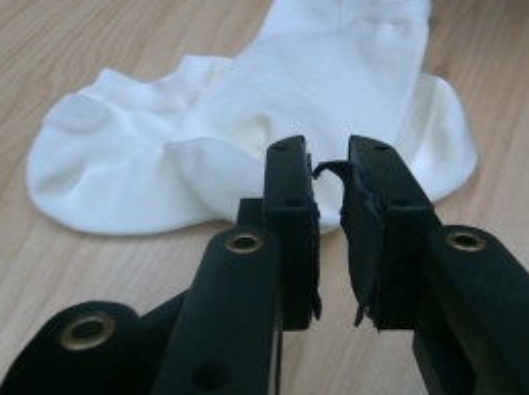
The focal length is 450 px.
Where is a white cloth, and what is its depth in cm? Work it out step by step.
Pixel: (148, 152)
Endpoints: (46, 118), (423, 74)
Apparent span = sqrt((423 - 46)^2 + (118 - 74)^2) = 380 px
True span ≈ 15.6 cm
Depth = focal length * true span / apparent span = 450 * 15.6 / 380 = 18.5 cm
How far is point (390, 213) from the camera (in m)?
0.079
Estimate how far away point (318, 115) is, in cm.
17.7
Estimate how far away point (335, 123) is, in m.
0.176
